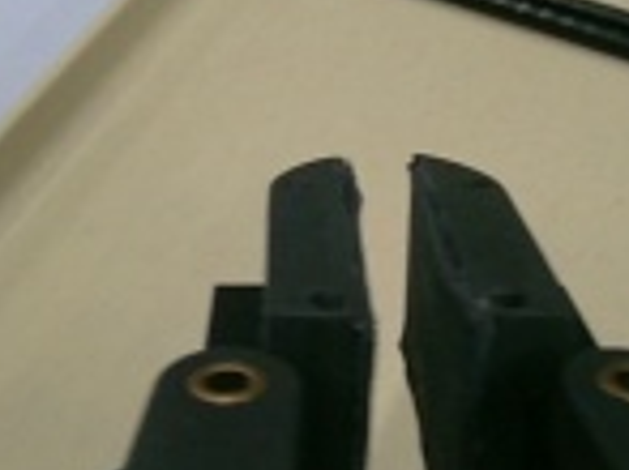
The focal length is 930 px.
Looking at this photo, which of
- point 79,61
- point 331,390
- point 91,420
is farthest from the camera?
point 79,61

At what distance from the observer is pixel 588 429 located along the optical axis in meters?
0.06

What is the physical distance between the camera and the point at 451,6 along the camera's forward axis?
20.1 centimetres

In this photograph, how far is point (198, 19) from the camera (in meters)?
0.20

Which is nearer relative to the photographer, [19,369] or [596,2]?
[19,369]

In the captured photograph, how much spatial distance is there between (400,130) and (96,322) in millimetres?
69

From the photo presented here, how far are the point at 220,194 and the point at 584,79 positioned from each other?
0.256 ft

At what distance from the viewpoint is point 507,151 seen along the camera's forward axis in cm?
17.9

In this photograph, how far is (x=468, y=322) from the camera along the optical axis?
7.3 centimetres

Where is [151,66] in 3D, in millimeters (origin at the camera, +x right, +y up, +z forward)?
(-34, 35, 191)

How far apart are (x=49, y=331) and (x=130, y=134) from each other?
0.145 feet

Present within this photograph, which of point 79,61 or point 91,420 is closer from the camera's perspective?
point 91,420

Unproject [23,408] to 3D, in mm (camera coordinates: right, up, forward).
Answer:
(-47, -28, 151)

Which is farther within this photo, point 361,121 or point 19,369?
point 361,121

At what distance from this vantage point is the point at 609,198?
173 millimetres

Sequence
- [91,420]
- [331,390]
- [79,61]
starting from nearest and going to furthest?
1. [331,390]
2. [91,420]
3. [79,61]

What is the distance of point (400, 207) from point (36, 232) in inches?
2.64

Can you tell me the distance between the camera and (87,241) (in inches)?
6.61

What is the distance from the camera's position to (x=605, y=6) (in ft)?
0.64

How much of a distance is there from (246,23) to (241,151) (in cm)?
3.5

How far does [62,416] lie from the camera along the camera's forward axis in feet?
0.49

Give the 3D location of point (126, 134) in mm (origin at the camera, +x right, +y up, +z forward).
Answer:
(-37, 20, 182)
